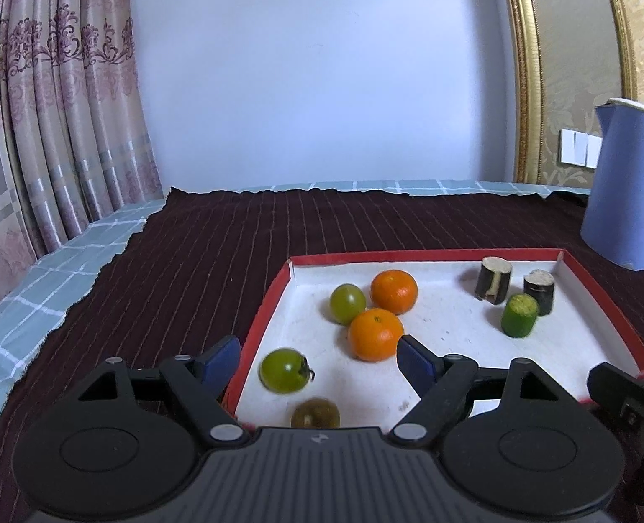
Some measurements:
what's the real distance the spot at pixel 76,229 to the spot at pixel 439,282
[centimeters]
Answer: Approx. 91.7 cm
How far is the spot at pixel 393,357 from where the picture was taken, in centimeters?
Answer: Approx. 23.1 cm
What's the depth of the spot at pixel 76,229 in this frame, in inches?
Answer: Approx. 27.2 in
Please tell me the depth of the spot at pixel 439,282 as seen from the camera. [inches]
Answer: Approx. 12.0 in
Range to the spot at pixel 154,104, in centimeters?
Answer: Approx. 91.0 cm
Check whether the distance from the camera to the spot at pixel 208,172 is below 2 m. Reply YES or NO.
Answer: YES
